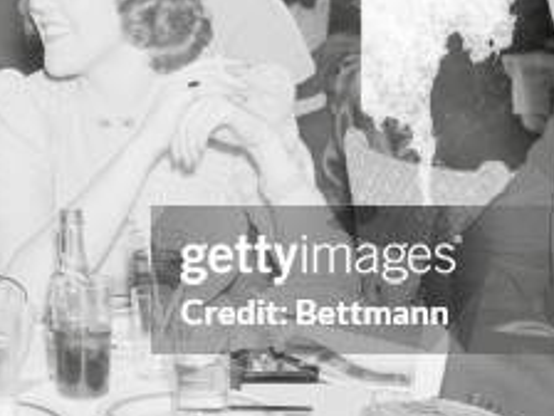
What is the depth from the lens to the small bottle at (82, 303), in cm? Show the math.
Edges: (77, 210), (77, 399)
Real size across the view ≈ 27.7 cm
Size in pixels = 399 − 210 = 189 px
Focal length ≈ 1770 px
Distance = focal length × real size ÷ size in pixels = 1770 × 27.7 ÷ 189 = 259.4 cm
